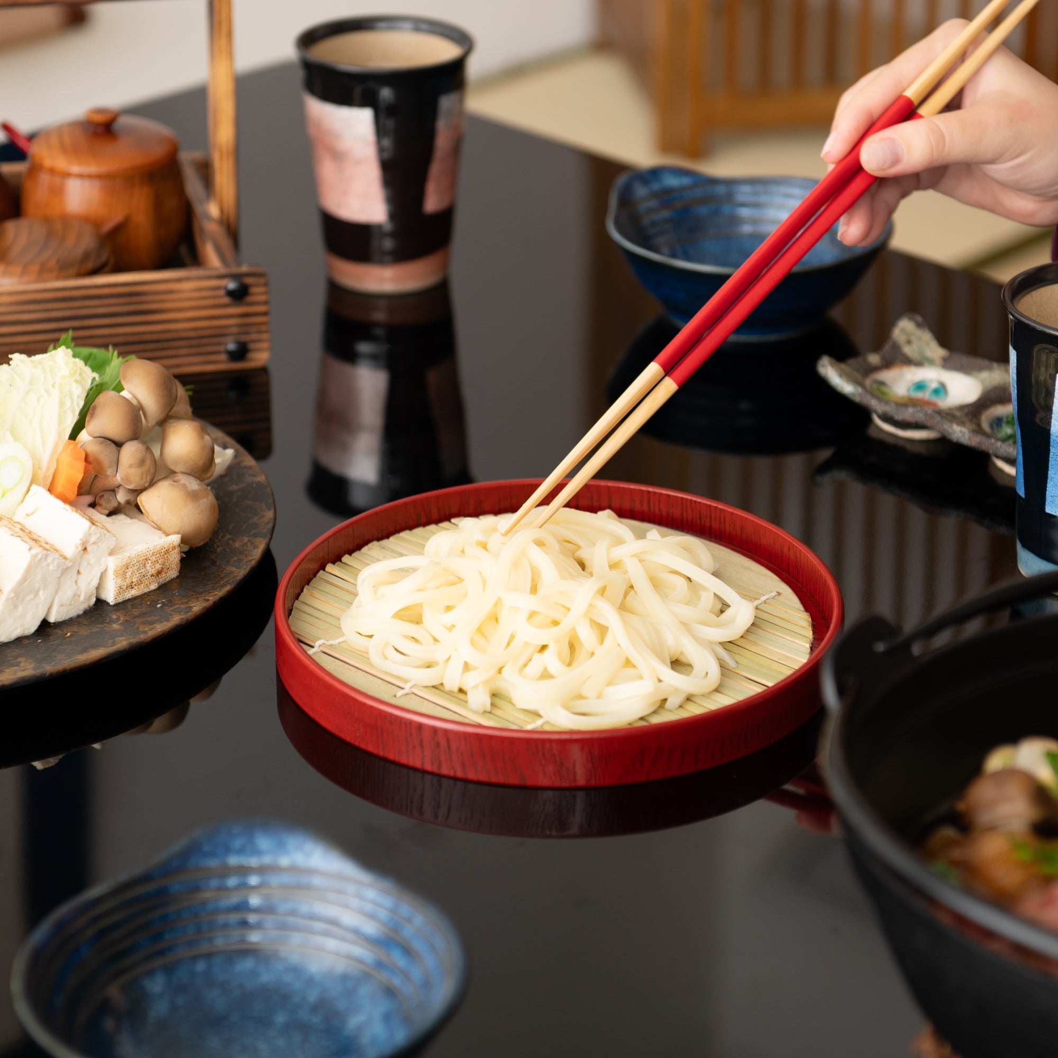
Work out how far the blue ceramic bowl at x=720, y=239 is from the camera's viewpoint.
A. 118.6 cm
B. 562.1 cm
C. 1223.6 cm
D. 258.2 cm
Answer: A. 118.6 cm
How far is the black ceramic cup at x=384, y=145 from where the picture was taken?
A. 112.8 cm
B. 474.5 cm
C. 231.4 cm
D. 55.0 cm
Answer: A. 112.8 cm
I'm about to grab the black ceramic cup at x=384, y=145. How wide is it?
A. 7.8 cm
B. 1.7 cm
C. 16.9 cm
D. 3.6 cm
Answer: A. 7.8 cm
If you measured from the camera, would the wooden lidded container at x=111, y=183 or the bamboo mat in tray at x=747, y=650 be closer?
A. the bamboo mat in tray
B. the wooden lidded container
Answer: A. the bamboo mat in tray
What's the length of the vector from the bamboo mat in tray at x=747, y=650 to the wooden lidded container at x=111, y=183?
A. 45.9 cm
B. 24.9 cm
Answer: A. 45.9 cm
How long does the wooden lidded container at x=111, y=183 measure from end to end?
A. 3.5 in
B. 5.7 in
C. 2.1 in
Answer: A. 3.5 in
